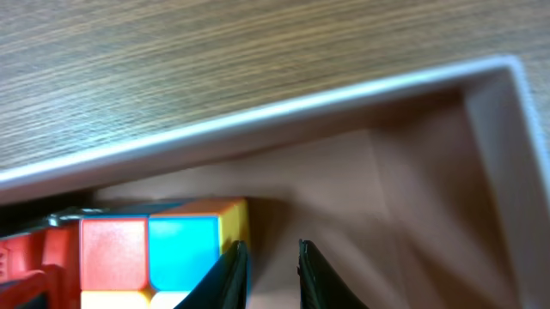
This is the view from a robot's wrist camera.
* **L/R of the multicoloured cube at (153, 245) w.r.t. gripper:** Left
